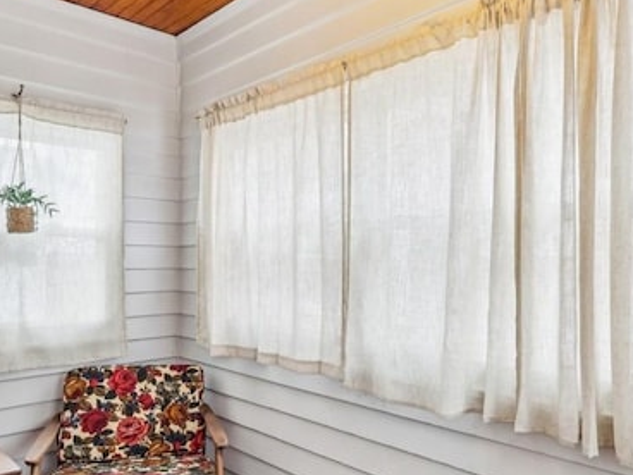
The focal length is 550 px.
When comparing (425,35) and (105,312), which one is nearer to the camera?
(425,35)

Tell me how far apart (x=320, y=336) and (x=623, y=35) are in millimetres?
1438

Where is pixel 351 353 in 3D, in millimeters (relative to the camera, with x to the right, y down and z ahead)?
(133, 446, 2077)

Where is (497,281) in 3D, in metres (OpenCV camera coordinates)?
(0.53, 0.13, 1.63)

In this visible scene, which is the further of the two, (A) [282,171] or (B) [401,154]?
(A) [282,171]

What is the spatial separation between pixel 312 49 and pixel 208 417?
1.78 metres

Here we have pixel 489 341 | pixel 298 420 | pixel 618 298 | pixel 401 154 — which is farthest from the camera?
pixel 298 420

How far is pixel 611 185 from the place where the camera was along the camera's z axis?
1.43m

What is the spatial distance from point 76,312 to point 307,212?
1348mm

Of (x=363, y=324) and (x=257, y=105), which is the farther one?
(x=257, y=105)

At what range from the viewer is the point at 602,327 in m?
1.45

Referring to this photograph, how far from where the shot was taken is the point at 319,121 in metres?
2.29

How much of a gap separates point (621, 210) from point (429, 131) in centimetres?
68

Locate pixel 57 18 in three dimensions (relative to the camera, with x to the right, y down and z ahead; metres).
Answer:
(-1.32, -1.11, 2.80)

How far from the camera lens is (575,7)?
5.05 feet

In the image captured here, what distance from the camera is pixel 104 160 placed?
288cm

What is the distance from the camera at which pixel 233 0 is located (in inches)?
112

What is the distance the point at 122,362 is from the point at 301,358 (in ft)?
3.93

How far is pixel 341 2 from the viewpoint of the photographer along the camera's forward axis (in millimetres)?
2298

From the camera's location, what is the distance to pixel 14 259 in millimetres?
2568

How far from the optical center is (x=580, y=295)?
4.85 feet

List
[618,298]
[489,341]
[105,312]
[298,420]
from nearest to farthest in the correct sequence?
[618,298] < [489,341] < [298,420] < [105,312]

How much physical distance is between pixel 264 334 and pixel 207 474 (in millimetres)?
645
